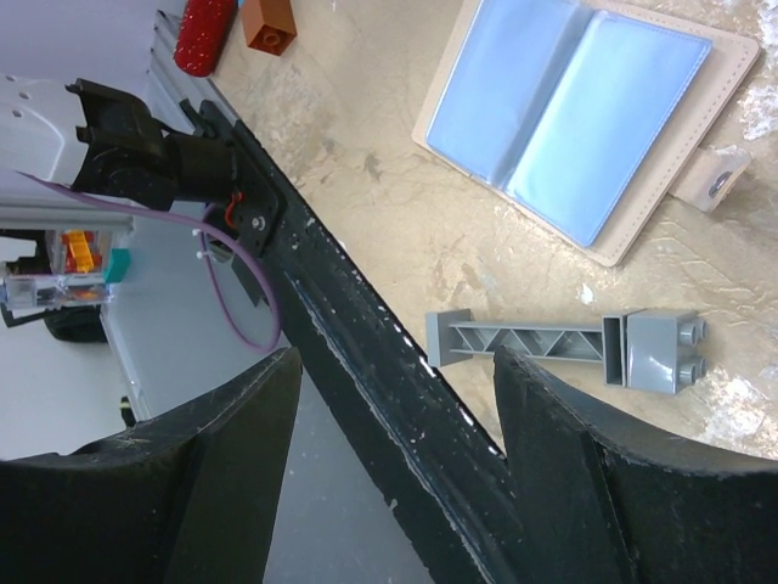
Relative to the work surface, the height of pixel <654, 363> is 3.1 centimetres.
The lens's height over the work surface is 23.8 centimetres.
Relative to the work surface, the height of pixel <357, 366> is 0.0 centimetres.
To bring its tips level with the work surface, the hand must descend 13.5 centimetres.
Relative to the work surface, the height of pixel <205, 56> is 1.7 centimetres.
